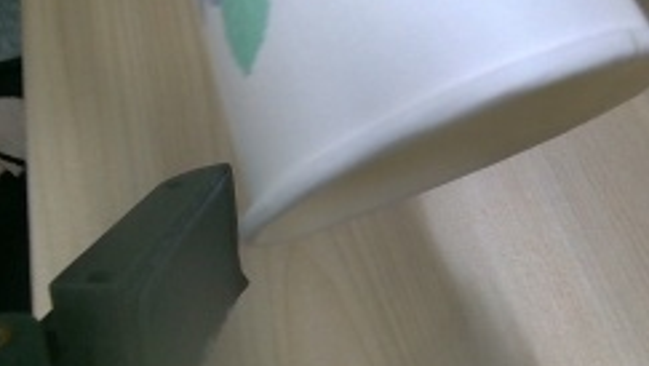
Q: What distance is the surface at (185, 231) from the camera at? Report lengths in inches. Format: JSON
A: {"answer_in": 2.9}
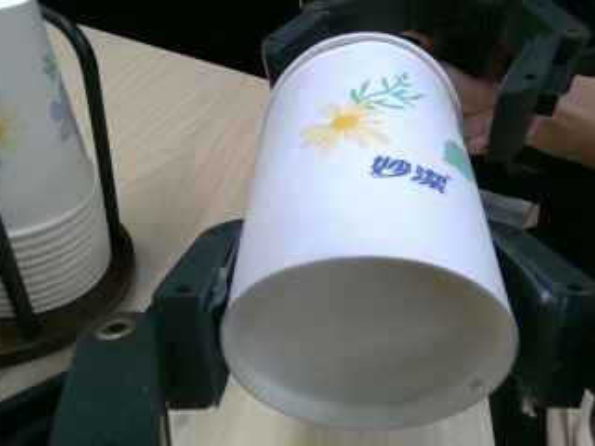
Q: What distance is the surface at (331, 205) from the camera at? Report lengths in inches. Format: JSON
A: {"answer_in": 2.4}
